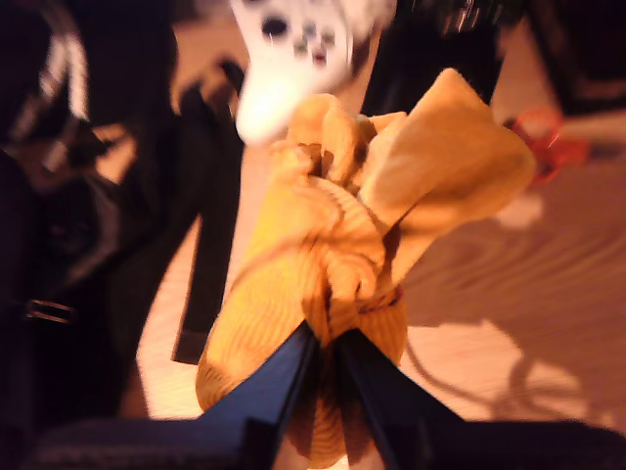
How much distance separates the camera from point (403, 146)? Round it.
It's 0.12m away.

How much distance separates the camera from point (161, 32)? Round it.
It's 0.39m away.

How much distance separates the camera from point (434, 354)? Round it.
It's 0.30m away.

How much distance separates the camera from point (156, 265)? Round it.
It's 0.34m away.

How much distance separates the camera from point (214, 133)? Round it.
It's 0.35m away.

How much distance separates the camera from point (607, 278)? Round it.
It's 0.29m away.

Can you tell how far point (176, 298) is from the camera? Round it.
Point (176, 298) sits about 0.34m away.

